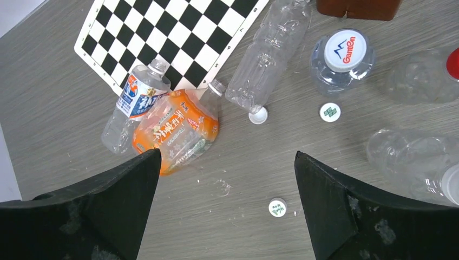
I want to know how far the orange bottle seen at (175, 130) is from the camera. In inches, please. Approximately 15.9 inches.
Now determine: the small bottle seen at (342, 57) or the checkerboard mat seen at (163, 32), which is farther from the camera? The more distant is the checkerboard mat.
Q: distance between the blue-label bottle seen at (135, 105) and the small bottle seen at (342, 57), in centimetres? Approximately 34.4 centimetres.
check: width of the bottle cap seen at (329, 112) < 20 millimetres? No.
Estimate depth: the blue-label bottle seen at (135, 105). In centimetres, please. 41.3 centimetres or so.
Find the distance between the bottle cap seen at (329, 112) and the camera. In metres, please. It's about 0.350 metres away.
